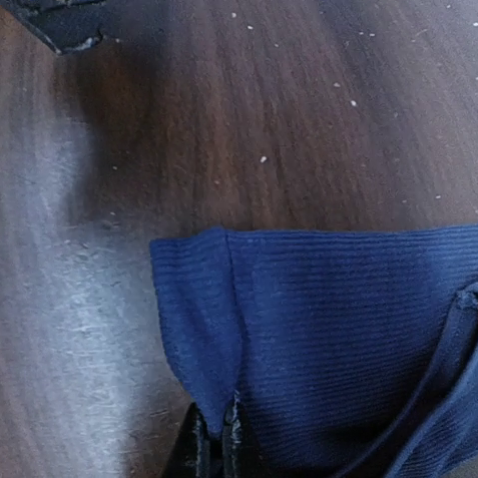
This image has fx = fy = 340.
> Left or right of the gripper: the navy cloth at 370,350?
Right, judging by the image.
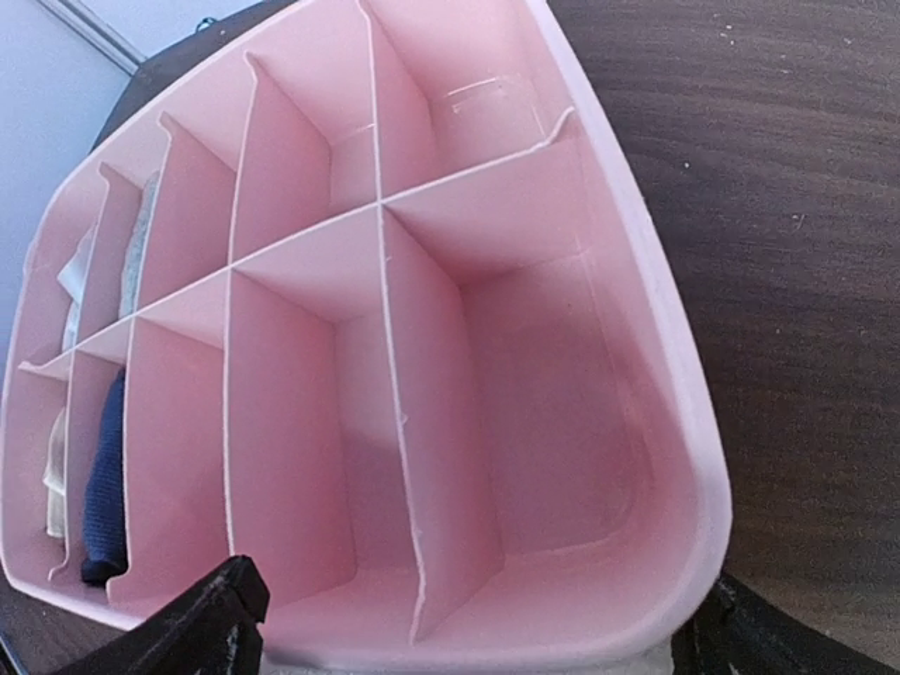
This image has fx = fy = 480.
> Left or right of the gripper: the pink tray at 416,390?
Left, judging by the image.
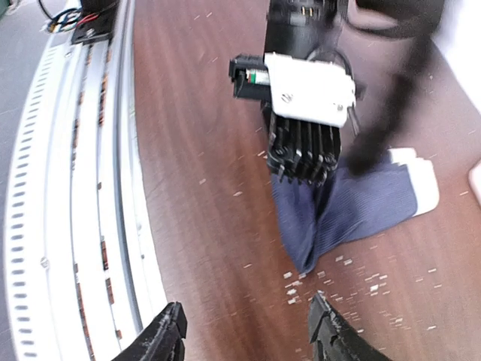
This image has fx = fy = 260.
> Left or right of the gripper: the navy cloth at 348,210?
Right, judging by the image.
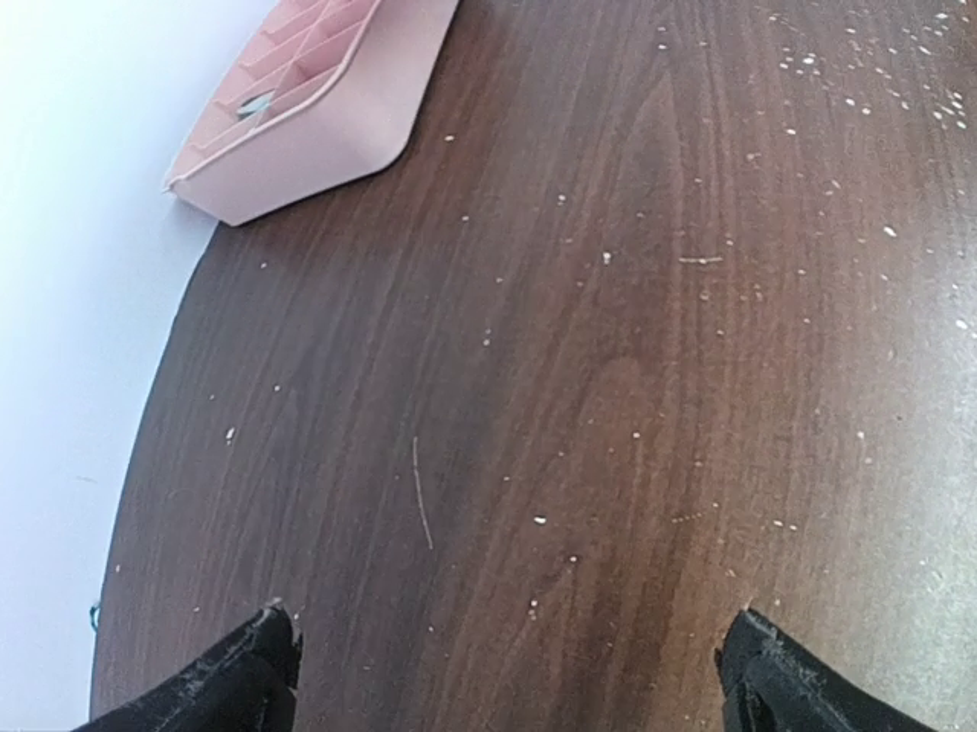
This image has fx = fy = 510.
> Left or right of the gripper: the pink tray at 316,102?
Left, judging by the image.
